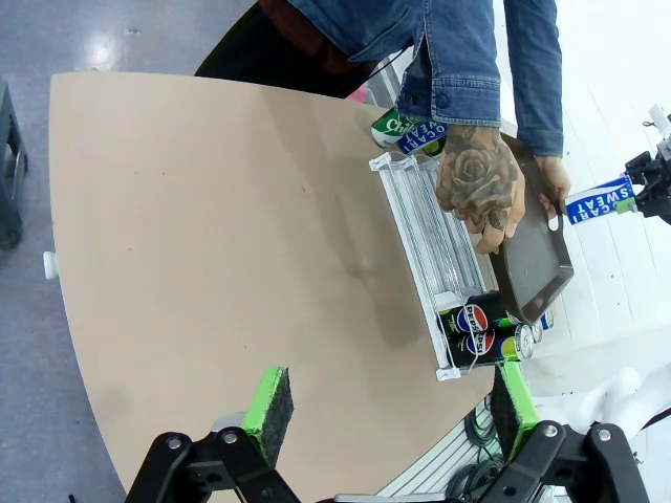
What is the Euclidean distance between the surface at 354,140 and the surface at 111,20? A rough figure will do.
1.50m

how far between the surface at 339,450 and the surface at 410,124
A rough figure will do.
0.50m

Camera-to-surface at 73,24 range? A rough figure will do.
1.13m

please estimate depth for the surface at 111,20
A rough figure will do.
1.26m

If I'm looking through this camera, how far away is the surface at 339,450? A rough figure will do.
0.43m

